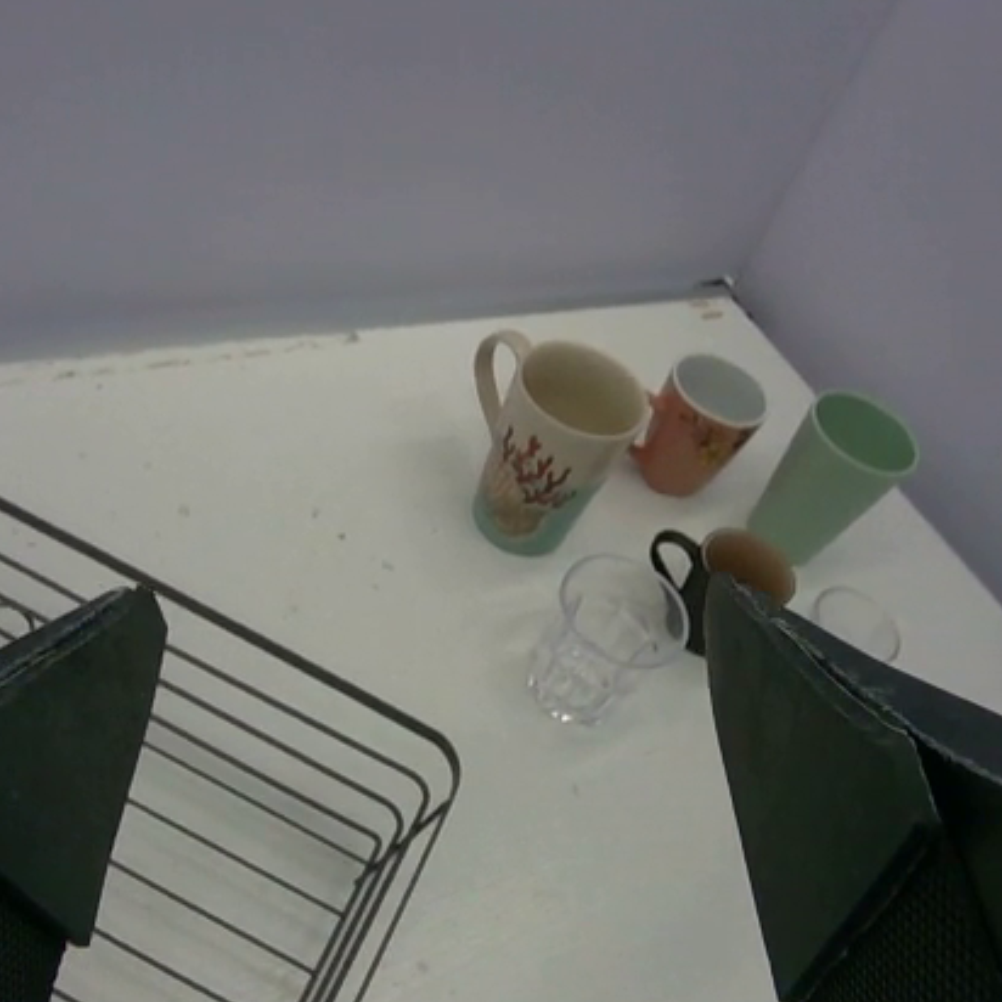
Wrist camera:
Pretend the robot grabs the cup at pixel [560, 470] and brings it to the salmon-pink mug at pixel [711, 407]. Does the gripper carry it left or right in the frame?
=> Right
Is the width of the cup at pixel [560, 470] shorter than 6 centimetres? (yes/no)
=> No
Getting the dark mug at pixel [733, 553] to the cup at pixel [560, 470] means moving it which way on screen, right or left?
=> Left
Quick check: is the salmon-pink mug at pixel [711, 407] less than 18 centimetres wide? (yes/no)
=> Yes
